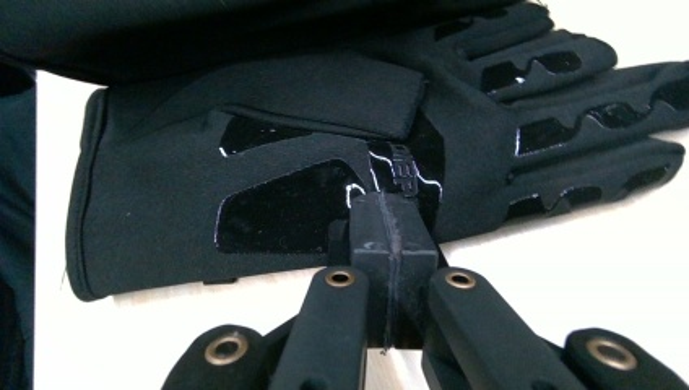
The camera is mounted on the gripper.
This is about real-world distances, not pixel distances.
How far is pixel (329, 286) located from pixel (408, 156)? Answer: 2.5 in.
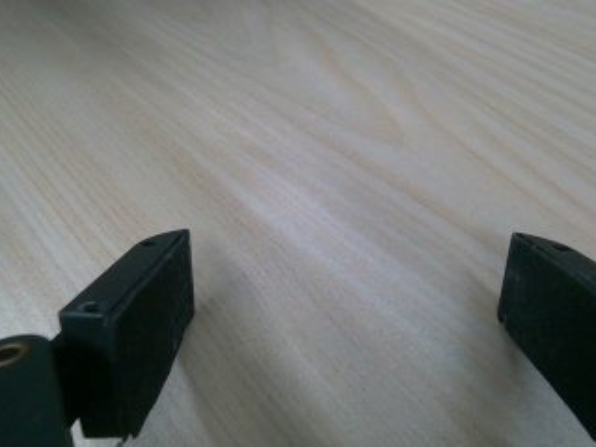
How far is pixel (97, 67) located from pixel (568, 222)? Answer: 6.5 in.
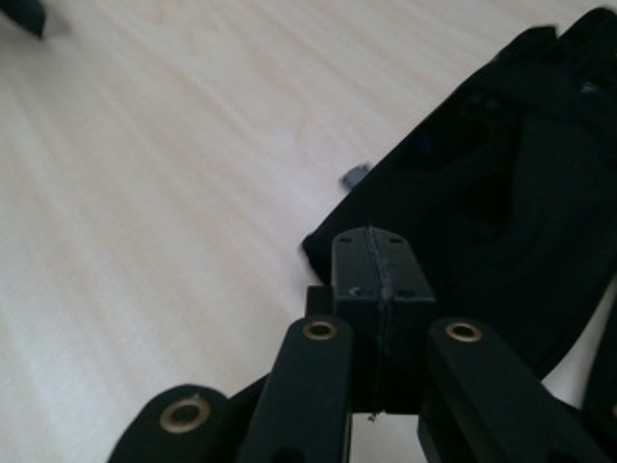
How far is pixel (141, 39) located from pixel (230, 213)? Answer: 5.4 in.
